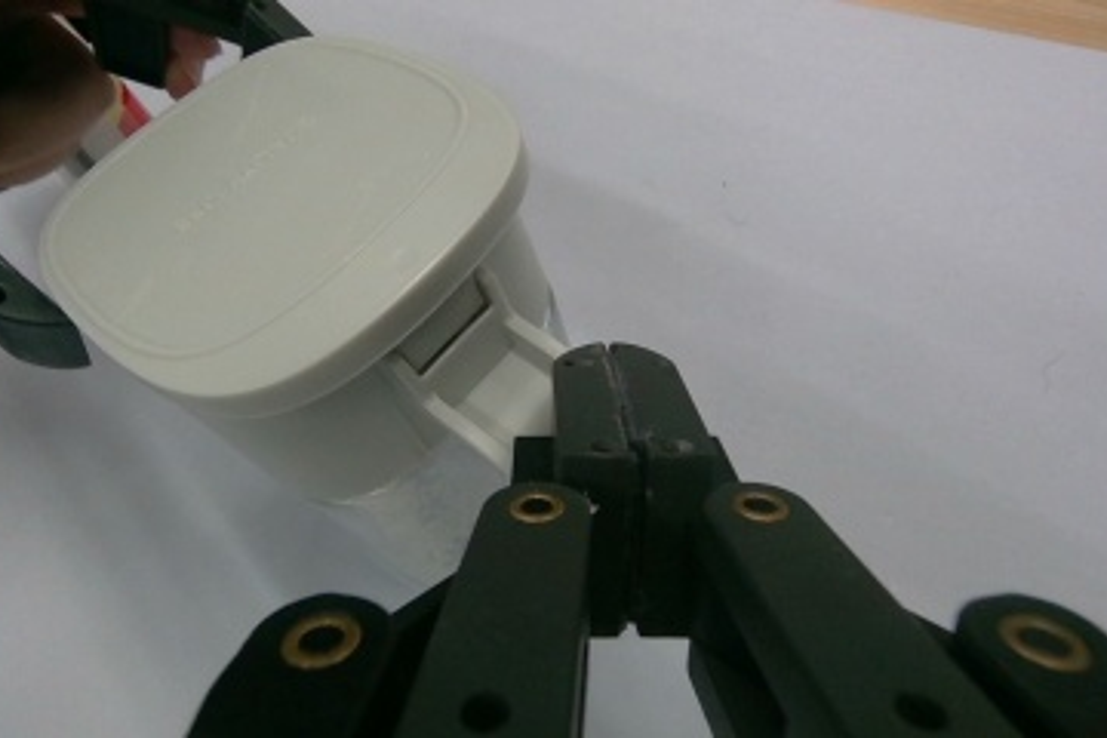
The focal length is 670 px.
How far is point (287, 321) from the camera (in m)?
0.100
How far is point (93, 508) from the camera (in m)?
0.233
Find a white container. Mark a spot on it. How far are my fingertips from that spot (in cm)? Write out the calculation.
Where the fingertips would meet: at (608, 407), depth ≈ 11.2 cm
White container: at (290, 265), depth ≈ 10.5 cm
Forward = object depth - fingertip depth = 10.5 - 11.2 = -0.7 cm
Right of the fingertips ≈ -5.1 cm
Down from the fingertips ≈ -2.3 cm
Straight-line distance = √(forward² + right² + down²) = √((-0.7)² + (-5.1)² + (-2.3)²) = 5.6 cm
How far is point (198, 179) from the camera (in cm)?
12.1
